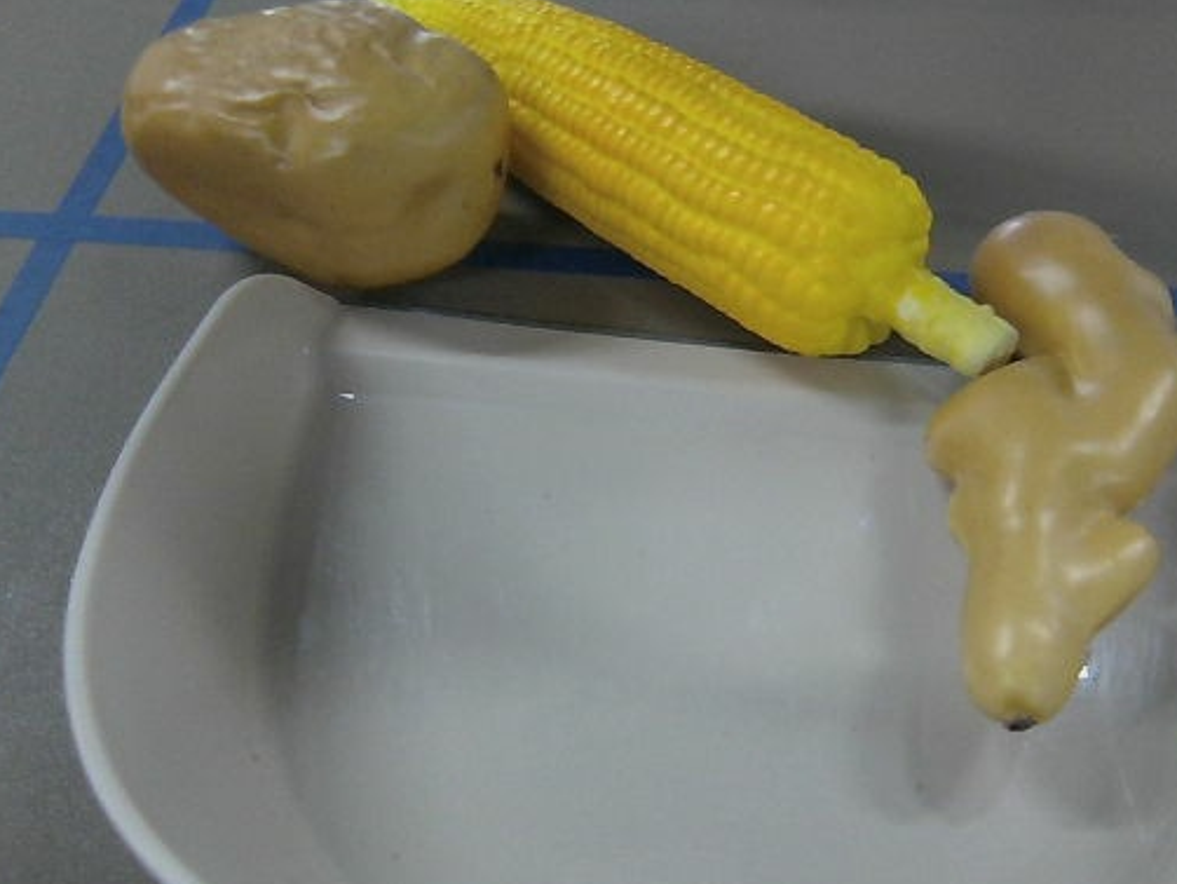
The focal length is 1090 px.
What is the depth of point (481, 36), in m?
0.273
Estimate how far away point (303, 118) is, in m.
0.235
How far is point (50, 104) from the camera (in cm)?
31.6
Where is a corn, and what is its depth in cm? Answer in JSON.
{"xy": [758, 209], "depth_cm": 23.9}
